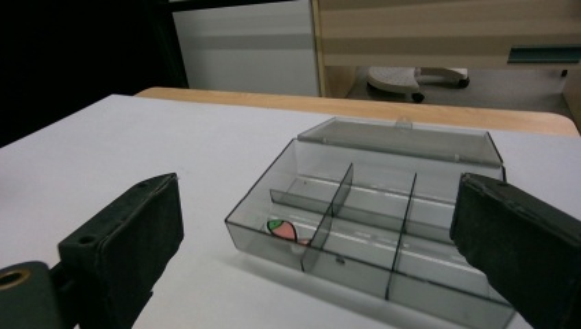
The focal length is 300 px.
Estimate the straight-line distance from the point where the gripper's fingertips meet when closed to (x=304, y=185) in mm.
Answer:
199

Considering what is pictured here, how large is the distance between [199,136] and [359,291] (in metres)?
0.318

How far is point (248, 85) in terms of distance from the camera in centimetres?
172.2

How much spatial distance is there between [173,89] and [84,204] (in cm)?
41.0

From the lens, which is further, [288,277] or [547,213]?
[288,277]

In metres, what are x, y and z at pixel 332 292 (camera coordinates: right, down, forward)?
(0.031, 0.091, 0.212)

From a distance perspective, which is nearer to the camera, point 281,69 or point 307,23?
point 307,23

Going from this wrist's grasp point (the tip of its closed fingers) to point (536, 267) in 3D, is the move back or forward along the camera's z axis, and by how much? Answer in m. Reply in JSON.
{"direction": "back", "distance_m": 0.046}

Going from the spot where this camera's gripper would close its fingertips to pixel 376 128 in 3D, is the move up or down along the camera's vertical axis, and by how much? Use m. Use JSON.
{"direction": "up", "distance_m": 0.056}

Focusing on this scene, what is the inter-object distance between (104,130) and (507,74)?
2285 millimetres

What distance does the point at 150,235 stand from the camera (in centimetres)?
7.3

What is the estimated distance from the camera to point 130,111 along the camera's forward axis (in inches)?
21.74

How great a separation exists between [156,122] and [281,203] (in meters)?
0.316

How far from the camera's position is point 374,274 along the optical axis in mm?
185

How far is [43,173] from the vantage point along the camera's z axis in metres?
0.410

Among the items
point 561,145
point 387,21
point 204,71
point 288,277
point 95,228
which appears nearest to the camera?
point 95,228

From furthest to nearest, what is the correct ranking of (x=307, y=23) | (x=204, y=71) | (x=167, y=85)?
(x=204, y=71)
(x=167, y=85)
(x=307, y=23)

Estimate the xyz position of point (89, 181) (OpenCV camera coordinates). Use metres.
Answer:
(-0.254, 0.021, 0.377)

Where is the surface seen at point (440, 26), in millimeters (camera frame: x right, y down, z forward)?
(626, -573, 1221)

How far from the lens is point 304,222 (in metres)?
0.265

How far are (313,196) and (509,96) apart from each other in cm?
188.6

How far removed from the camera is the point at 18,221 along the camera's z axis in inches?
12.94

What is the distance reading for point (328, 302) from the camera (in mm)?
207

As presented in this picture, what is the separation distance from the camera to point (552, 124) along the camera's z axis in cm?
37.2

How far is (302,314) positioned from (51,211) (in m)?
0.314

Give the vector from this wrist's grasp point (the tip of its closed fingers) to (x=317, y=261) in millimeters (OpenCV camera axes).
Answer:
(10, 57, 90)
